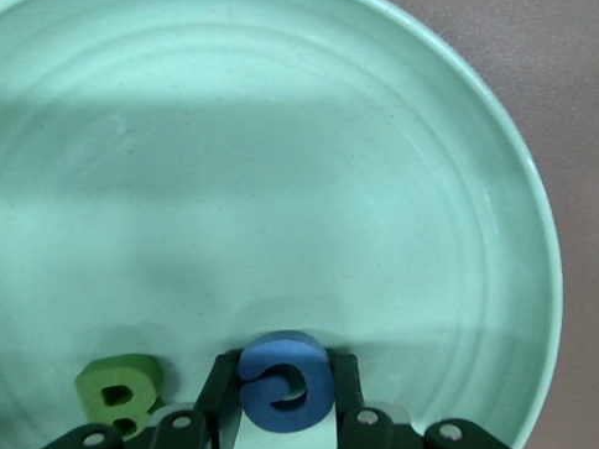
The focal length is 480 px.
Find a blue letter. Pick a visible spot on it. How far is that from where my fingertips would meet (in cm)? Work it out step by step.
Where the fingertips would meet: pixel (285, 380), depth ≈ 16.4 cm
Blue letter: pixel (280, 384), depth ≈ 14.9 cm
Ahead = object depth - fingertip depth = 14.9 - 16.4 = -1.5 cm
Right of the fingertips ≈ -0.1 cm
Down from the fingertips ≈ -0.4 cm
Total distance = sqrt(ahead^2 + right^2 + down^2) = sqrt((-1.5)^2 + (-0.1)^2 + (-0.4)^2) = 1.6 cm
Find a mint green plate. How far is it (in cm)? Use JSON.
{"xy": [290, 129], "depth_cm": 14.1}
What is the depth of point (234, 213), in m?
0.15
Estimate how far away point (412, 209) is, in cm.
14.6
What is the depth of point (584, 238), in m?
0.15
